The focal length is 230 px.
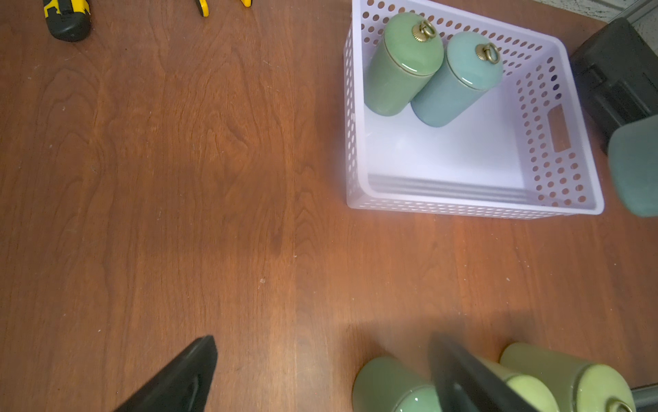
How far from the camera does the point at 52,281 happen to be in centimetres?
22.1

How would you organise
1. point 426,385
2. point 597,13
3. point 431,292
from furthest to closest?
1. point 597,13
2. point 431,292
3. point 426,385

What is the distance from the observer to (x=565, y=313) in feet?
1.15

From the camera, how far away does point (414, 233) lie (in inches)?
12.56

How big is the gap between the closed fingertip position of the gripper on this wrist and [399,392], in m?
0.16

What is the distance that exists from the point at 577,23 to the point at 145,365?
3.111 ft

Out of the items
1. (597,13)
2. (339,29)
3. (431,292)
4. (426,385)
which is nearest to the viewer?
(426,385)

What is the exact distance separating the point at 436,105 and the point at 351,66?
133 millimetres

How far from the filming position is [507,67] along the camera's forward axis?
0.39 m

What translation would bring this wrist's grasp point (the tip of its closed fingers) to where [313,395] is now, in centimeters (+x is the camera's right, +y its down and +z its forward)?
(-1.3, 13.9, 15.7)

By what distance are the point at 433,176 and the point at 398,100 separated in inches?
4.58

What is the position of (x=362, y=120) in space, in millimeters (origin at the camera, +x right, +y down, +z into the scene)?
(39, -87, 241)

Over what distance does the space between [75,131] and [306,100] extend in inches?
10.36

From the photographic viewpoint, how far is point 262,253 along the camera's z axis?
0.27 meters

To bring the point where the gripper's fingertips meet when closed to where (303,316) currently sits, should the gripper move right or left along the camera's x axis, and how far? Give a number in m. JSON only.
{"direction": "left", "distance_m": 0.025}

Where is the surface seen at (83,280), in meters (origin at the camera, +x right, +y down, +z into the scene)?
(-0.238, 0.064, 0.226)

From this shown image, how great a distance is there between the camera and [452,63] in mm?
284

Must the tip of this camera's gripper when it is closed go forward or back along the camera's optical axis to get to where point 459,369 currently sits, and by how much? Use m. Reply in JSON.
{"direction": "back", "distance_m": 0.018}

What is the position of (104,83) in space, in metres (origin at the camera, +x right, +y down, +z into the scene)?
(-0.255, -0.137, 0.267)

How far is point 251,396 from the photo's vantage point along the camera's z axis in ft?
0.79

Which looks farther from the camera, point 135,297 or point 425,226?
point 425,226

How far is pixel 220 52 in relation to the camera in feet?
1.01

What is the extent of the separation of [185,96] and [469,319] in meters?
0.46

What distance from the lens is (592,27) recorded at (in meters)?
0.52

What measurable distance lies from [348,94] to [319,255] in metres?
0.20

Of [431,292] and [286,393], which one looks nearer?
[286,393]

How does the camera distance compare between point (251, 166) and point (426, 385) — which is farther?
point (251, 166)
